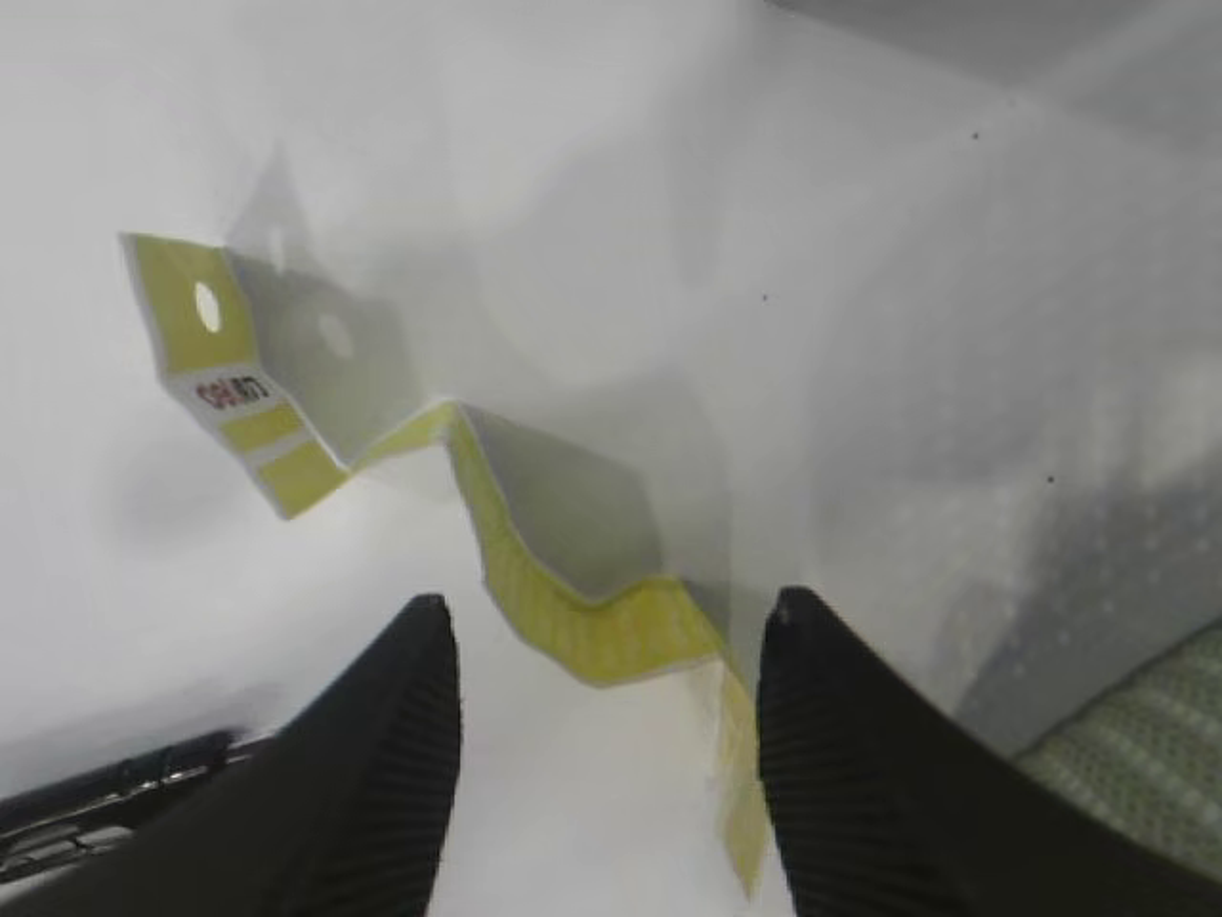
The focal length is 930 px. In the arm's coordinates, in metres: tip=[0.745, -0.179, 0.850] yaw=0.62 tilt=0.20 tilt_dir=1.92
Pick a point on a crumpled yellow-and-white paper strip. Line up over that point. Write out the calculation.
Crumpled yellow-and-white paper strip: at (596, 639)
Spot straight below the gripper: (584, 495)
Gap right in the picture ~ 0.001 m
Gap up in the picture ~ -0.016 m
Picture right, in the arm's axes = (cos(yaw), sin(yaw)) = (cos(0.62), sin(0.62)) = (0.814, 0.581)
Picture up, in the arm's axes = (-sin(yaw), cos(yaw)) = (-0.581, 0.814)
Move = gap right * picture right + gap up * picture up = 0.001 * (0.814, 0.581) + (-0.016) * (-0.581, 0.814) = (0.010, -0.012) m
Goal = tip + move = (0.745, -0.179) + (0.010, -0.012) = (0.755, -0.191) m
Length of the move = sqrt(0.010**2 + (-0.012)**2) = 0.016 m
Already lined up (within 0.02 m)? 0.016 < 0.02, so yes
